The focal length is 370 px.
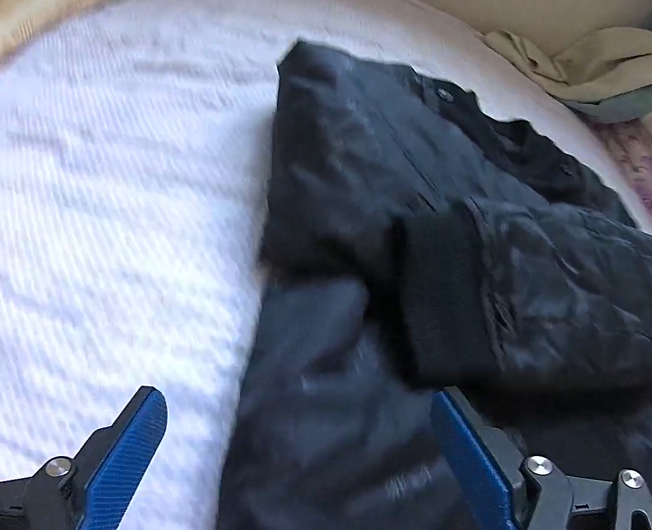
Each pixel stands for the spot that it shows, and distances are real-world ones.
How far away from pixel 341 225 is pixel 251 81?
0.697 feet

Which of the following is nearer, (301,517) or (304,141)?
(301,517)

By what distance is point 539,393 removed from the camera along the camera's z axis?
19.4cm

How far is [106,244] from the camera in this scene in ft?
0.597

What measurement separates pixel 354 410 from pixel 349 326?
0.043 meters

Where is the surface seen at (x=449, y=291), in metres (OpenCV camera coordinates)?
(0.067, 0.013, 0.189)

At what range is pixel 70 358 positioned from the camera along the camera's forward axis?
0.140 m

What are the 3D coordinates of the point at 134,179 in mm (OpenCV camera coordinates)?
(-125, -59, 216)

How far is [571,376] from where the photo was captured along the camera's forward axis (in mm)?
195

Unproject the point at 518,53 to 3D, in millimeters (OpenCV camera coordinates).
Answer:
(457, -500, 670)

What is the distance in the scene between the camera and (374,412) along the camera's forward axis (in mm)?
143

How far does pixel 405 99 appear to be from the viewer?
0.246m

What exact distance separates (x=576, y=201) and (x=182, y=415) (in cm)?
43.9

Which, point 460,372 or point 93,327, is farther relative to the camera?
point 460,372

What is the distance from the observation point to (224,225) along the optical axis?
21.9 cm

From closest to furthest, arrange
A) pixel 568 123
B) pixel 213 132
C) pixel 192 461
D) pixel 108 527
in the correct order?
pixel 108 527, pixel 192 461, pixel 213 132, pixel 568 123

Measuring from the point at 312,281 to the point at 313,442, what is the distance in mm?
81

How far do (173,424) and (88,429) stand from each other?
0.134ft

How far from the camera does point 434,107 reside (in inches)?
12.66

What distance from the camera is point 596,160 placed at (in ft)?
1.787

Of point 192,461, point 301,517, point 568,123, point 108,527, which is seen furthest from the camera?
point 568,123

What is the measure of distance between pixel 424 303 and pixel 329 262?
0.053 metres

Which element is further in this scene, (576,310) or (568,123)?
(568,123)
